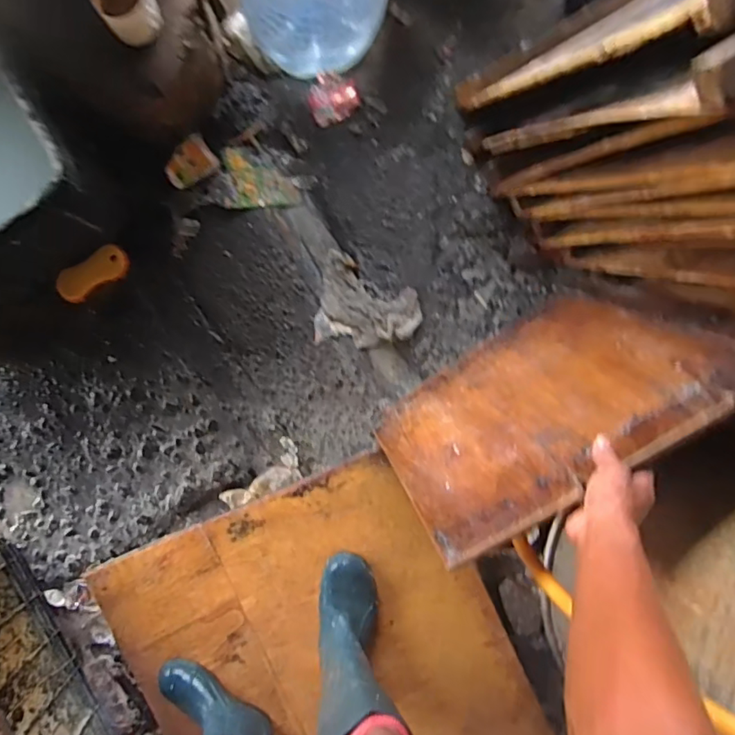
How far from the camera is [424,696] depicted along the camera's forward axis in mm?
1093

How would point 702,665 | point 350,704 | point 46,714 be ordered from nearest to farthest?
point 702,665 < point 350,704 < point 46,714

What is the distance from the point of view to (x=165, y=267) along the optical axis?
1070 millimetres

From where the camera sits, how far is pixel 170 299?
1075mm

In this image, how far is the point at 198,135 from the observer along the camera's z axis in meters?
1.04

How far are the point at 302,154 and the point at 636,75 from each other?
0.55m

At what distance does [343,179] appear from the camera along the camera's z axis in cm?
110.9

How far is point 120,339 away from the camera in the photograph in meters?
1.07

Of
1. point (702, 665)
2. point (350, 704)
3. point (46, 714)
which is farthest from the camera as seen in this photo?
point (46, 714)

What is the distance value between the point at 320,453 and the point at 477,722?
648 mm

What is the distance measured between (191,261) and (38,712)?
3.102ft

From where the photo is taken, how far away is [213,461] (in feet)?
3.58

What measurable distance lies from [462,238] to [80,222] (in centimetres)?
72.2

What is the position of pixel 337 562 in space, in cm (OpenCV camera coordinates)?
(-6.9, 38.9, 104.2)

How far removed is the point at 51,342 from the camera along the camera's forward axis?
1.06 m

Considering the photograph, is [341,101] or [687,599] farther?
[341,101]

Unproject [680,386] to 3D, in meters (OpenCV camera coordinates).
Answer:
(0.356, 0.030, 0.719)

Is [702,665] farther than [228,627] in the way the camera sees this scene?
No

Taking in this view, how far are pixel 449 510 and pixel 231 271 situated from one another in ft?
2.13

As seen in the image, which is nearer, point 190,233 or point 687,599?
point 687,599

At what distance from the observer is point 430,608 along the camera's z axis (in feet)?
3.53

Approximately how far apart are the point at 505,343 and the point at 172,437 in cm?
68.7

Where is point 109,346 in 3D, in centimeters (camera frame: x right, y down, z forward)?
(-55.2, -4.3, 106.6)
